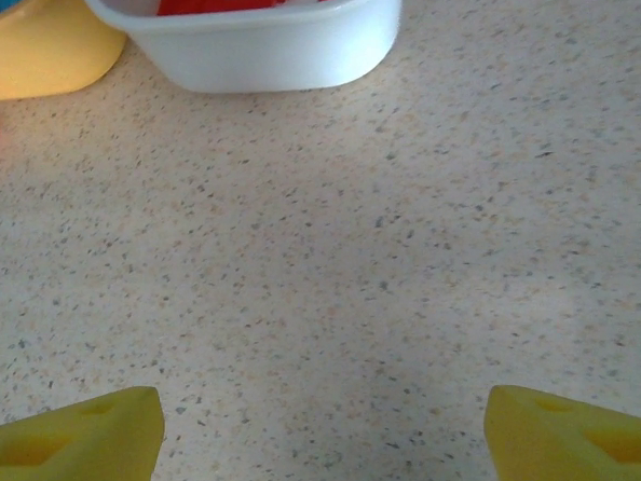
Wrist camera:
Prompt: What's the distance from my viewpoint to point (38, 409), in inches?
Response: 8.0 in

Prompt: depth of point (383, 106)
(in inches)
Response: 9.0 in

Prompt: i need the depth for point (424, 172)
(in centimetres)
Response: 21.3 cm

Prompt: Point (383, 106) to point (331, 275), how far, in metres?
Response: 0.098 m

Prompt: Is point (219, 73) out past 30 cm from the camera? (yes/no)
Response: no

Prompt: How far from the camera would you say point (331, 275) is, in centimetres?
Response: 20.2 cm

